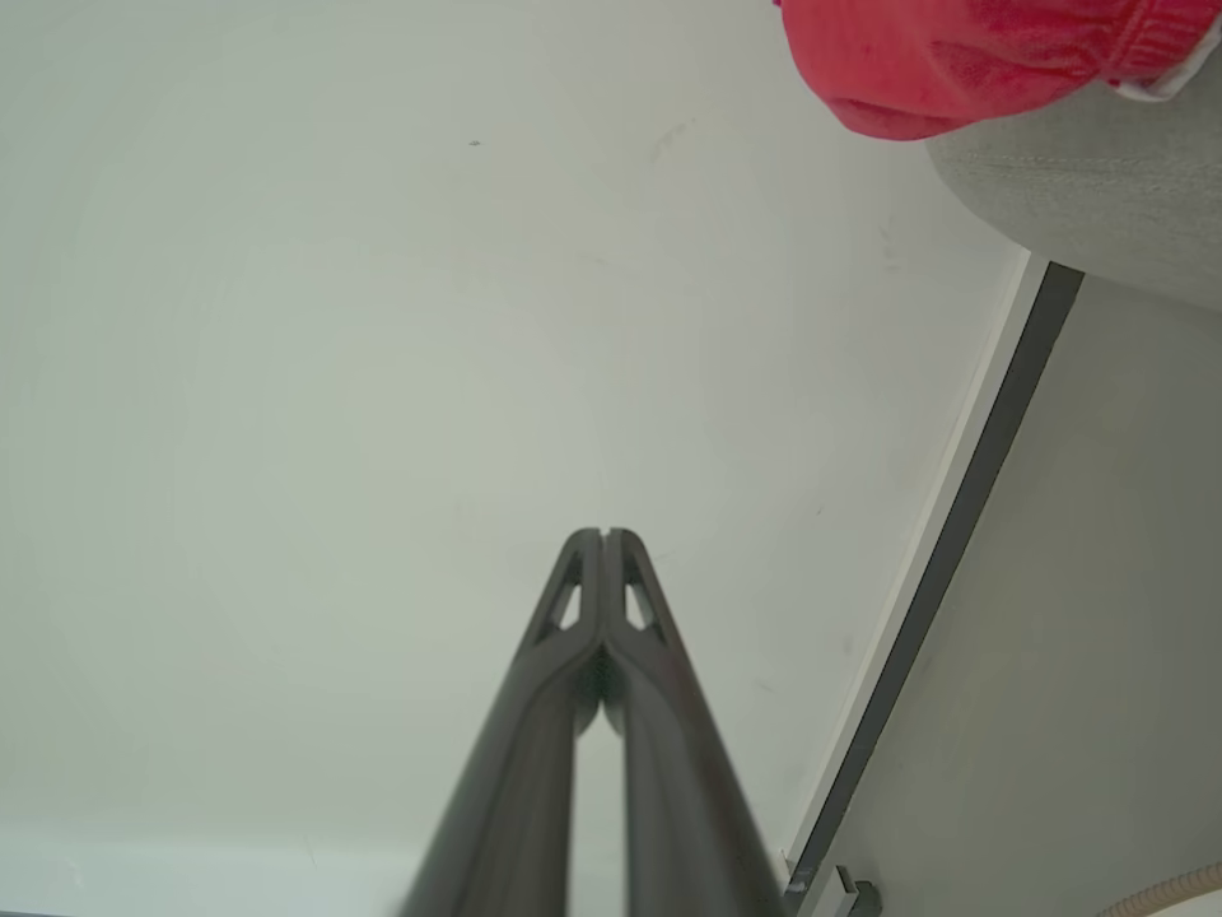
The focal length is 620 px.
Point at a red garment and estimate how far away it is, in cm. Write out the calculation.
Position in the image: (915, 65)
Edge pixels: (800, 70), (1169, 70)
Apparent size = 1169 - 800 = 369 px
Actual size ≈ 11.3 cm
Distance = focal length * actual size / apparent size = 620 * 11.3 / 369 = 19.0 cm
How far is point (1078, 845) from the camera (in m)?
0.564
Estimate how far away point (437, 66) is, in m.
0.495
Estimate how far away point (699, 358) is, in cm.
62.6
